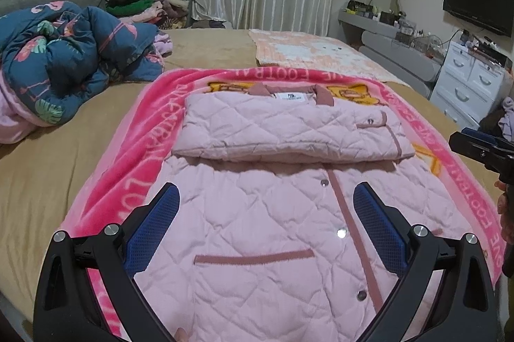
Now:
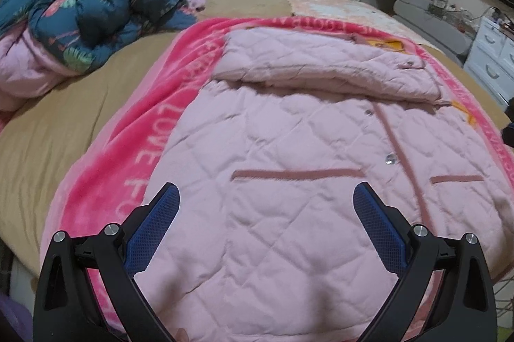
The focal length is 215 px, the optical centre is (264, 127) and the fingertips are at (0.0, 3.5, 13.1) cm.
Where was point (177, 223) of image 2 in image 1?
[153, 300]
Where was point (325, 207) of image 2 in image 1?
[274, 288]
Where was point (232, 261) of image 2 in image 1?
[200, 329]
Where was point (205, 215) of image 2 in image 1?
[174, 295]
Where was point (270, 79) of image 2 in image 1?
[226, 157]
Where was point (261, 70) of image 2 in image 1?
[218, 148]
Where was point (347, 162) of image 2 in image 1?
[297, 242]
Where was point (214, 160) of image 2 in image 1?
[177, 246]
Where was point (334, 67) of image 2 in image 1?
[288, 144]
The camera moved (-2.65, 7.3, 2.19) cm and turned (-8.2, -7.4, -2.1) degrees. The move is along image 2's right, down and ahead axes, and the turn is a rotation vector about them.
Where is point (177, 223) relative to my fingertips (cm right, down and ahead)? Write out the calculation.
In image 1: (153, 300)
Lens distortion: too large to triangulate
Depth by eye: about 16.4 cm
Right of the camera: about -7.7 cm
Down from the camera: about 8.5 cm
Offset = (right, down, depth) - fingertips = (-7.7, 8.5, 16.4) - (0.0, 3.5, 13.1) = (-7.7, 5.0, 3.3) cm
Between the fingers? no
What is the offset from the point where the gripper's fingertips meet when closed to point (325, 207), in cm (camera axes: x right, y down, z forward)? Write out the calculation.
In image 1: (274, 288)
Lens distortion: too large to triangulate
Depth by eye: about 18.1 cm
Right of the camera: about 5.6 cm
Down from the camera: about 7.4 cm
Offset = (right, down, depth) - fingertips = (5.6, 7.4, 18.1) - (0.0, 3.5, 13.1) = (5.6, 3.9, 5.0) cm
Between the fingers? no
